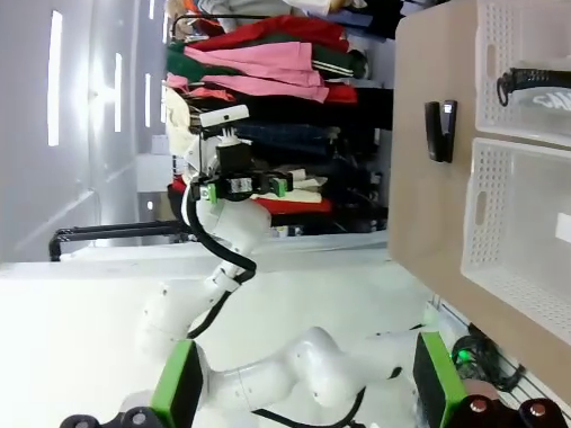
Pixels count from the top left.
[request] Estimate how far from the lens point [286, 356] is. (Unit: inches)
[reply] It's 36.4 in away.
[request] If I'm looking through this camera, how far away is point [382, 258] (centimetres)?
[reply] Somewhere near 214.8 cm.
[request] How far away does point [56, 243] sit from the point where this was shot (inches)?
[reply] Roughly 80.3 in from the viewpoint.
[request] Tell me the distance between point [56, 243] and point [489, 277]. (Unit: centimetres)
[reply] ~217.1 cm
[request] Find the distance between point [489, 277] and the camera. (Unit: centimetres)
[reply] Maybe 55.8 cm.
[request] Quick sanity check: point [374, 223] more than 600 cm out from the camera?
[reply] No.
